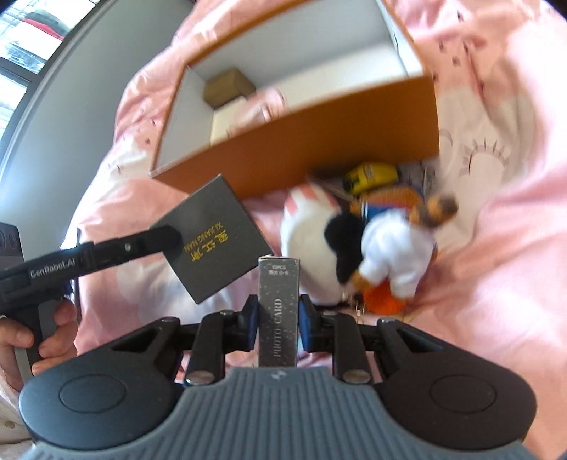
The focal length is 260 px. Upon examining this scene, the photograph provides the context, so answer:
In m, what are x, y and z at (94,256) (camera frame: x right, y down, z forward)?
(-0.127, 0.012, 0.151)

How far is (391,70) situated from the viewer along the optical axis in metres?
0.270

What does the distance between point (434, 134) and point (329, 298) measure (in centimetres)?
17.6

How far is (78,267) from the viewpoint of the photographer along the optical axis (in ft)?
0.466

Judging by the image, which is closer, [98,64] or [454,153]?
[454,153]

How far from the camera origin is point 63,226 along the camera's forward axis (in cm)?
103.5

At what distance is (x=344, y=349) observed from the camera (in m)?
0.071

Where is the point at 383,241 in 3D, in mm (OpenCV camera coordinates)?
(65, 2, 158)

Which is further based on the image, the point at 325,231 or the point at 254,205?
the point at 254,205

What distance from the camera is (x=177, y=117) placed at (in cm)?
32.2

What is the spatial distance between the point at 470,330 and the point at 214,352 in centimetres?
16.8

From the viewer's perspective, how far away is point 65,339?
15.8 cm

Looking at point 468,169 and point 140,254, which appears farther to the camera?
point 468,169

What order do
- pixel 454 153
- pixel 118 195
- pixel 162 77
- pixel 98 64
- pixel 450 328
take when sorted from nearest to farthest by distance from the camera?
pixel 450 328
pixel 454 153
pixel 118 195
pixel 162 77
pixel 98 64

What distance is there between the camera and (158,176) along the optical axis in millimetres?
285

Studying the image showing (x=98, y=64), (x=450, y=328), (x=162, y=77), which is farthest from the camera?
(x=98, y=64)

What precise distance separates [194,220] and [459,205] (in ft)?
0.787

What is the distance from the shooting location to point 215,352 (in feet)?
0.225

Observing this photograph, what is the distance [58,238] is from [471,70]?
1588 millimetres

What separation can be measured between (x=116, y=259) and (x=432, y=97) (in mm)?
260

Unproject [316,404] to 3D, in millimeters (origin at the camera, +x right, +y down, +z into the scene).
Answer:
(8, 34, 47)

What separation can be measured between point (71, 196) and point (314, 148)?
54.57 inches

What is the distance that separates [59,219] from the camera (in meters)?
1.010
